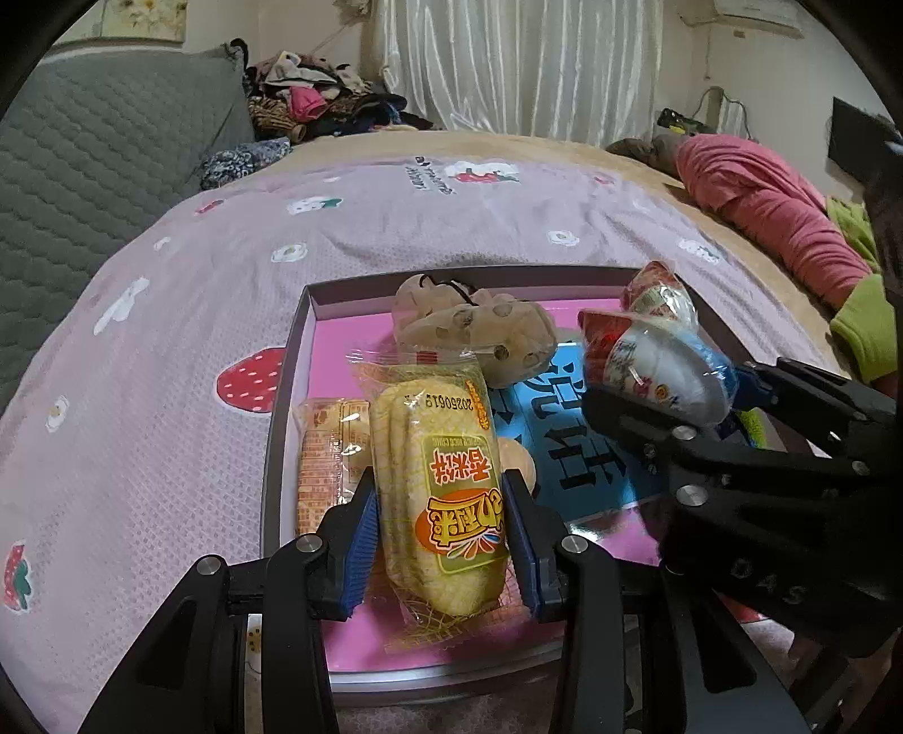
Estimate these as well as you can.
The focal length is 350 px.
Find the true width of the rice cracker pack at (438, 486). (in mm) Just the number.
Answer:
38
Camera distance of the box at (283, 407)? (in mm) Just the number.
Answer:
156
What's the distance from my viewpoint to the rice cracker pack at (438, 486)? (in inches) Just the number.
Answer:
3.9
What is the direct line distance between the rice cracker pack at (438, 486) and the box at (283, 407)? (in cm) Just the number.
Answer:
9.7
